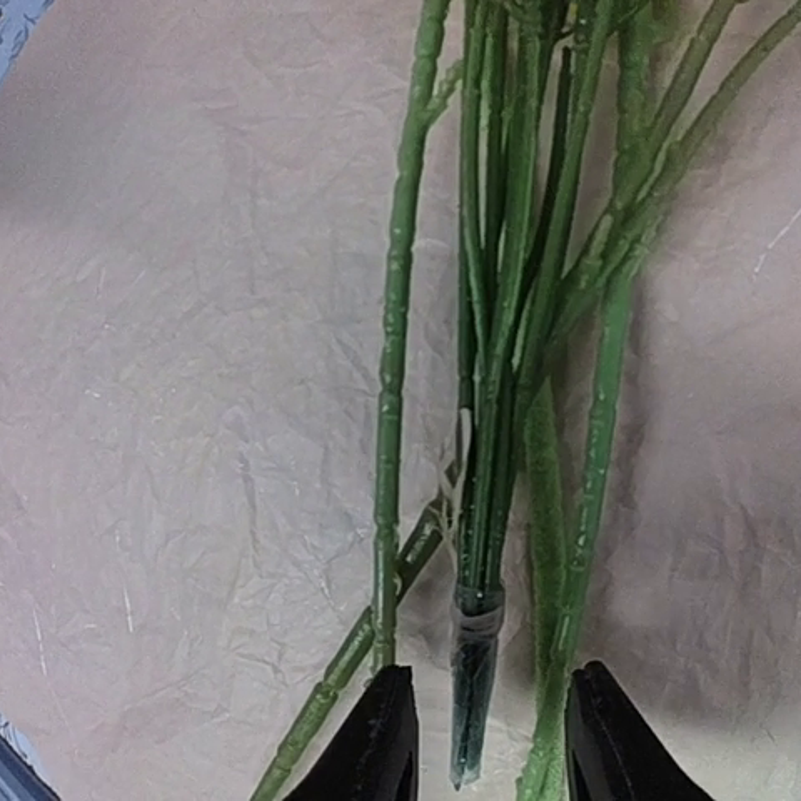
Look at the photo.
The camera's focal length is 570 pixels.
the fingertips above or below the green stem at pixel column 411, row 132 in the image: below
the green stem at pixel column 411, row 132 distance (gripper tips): 12.0 centimeters
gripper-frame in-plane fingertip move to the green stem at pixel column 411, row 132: 1.8 centimeters left and 9.1 centimeters up
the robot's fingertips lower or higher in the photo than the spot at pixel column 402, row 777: higher
